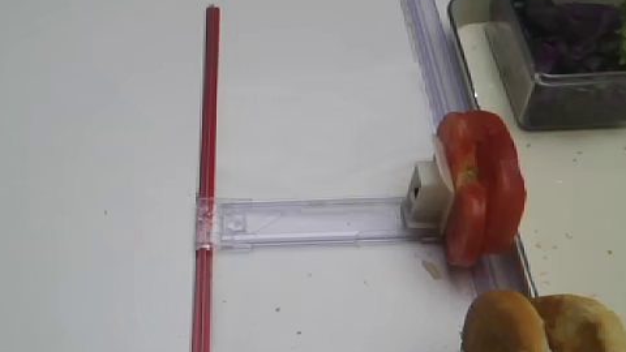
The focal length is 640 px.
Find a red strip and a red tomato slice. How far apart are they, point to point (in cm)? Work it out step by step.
Red strip: at (200, 350), depth: about 36.0 cm
Red tomato slice: at (466, 219), depth: about 34.2 cm
Gap across the image: about 16.1 cm
Depth gap = 36.0 - 34.2 = 1.8 cm
Distance = sqrt(gap across the image^2 + depth gap^2) = sqrt(16.1^2 + 1.8^2) = 16.2 cm
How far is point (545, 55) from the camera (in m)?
0.435
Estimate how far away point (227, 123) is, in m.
0.458
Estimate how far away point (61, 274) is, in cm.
39.1
